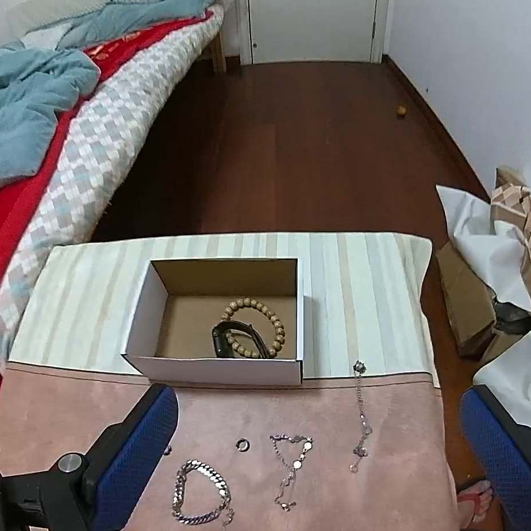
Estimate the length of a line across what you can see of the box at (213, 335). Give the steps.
Real size ≈ 13.7 cm
Edges: (213, 258), (213, 384)
Size in pixels = 384 − 258 = 126 px
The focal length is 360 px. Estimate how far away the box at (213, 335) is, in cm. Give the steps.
Depth = focal length × real size ÷ size in pixels = 360 × 13.7 ÷ 126 = 39.1 cm
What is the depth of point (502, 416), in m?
0.083
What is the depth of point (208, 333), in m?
0.402
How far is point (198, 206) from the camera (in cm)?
116.3
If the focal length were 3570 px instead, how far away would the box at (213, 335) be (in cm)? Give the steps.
Depth = focal length × real size ÷ size in pixels = 3570 × 13.7 ÷ 126 = 388.2 cm
